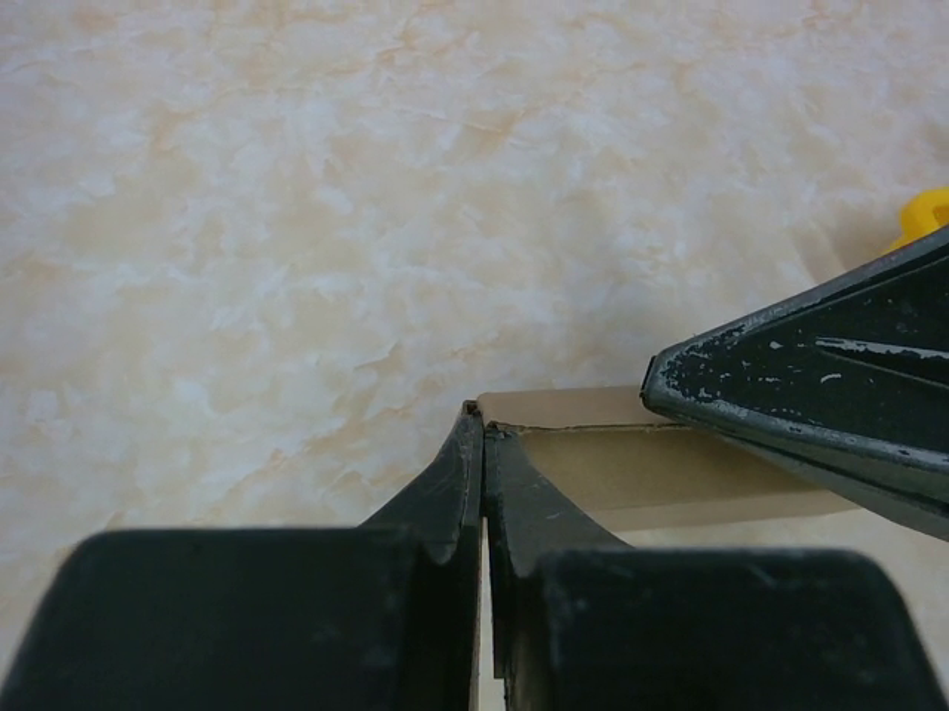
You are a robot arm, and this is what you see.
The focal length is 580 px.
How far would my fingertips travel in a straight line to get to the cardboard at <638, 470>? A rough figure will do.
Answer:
It's 0.04m.
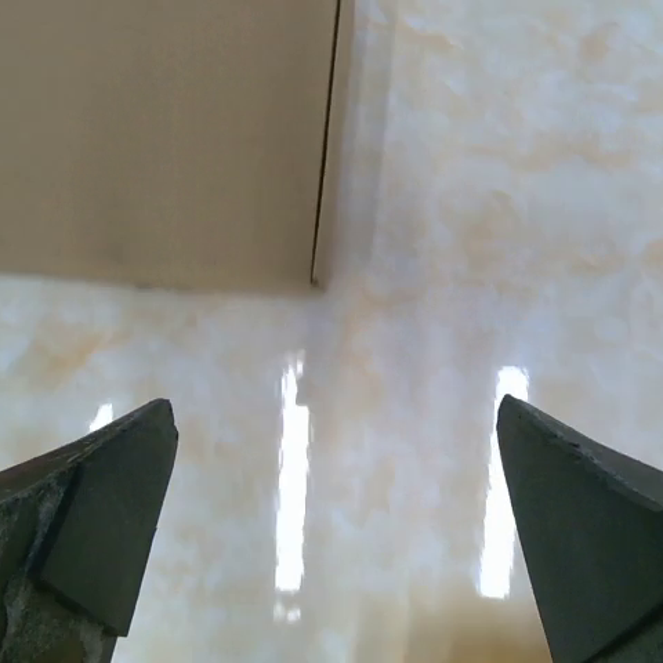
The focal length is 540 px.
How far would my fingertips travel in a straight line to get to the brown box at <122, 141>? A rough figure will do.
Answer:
It's 0.18m.
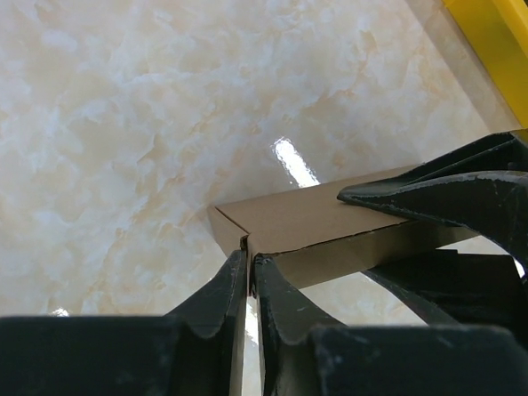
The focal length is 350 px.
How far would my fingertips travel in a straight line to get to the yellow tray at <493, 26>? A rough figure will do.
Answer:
It's 0.31m.
